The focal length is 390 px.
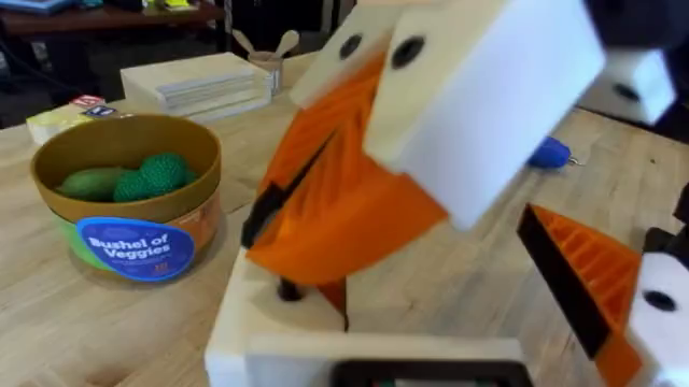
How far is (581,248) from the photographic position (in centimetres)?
11.3

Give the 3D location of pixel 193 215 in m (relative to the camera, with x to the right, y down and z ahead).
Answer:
(-0.118, 0.014, 0.312)

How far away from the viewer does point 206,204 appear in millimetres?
321

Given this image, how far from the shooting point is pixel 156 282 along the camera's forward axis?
343 millimetres

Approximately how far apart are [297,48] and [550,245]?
2202 millimetres

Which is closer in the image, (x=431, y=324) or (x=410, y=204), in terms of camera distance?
(x=410, y=204)

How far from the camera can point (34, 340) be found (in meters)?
0.288

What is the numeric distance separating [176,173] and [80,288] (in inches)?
5.20

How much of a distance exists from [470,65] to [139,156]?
0.374m

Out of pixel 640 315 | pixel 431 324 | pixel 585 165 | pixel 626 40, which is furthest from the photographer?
pixel 585 165

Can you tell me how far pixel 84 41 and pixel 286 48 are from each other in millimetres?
1024

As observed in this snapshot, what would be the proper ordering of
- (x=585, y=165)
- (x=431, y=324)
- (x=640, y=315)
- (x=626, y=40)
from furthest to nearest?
(x=585, y=165) > (x=431, y=324) > (x=626, y=40) > (x=640, y=315)

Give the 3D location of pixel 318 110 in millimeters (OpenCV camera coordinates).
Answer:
(-10, -37, 166)

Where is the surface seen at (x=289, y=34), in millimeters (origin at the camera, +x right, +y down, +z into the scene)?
(-89, -276, 666)

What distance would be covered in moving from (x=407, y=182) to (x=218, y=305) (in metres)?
0.274

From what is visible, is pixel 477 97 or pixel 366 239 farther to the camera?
pixel 366 239

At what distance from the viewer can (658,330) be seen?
0.083m

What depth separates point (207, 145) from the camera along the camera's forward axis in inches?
14.45

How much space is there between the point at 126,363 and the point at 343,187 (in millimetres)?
257

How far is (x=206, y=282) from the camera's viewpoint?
35.0 cm

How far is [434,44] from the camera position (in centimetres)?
10.7

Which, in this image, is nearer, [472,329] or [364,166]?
[364,166]

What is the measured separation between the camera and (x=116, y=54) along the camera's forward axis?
280.4 centimetres
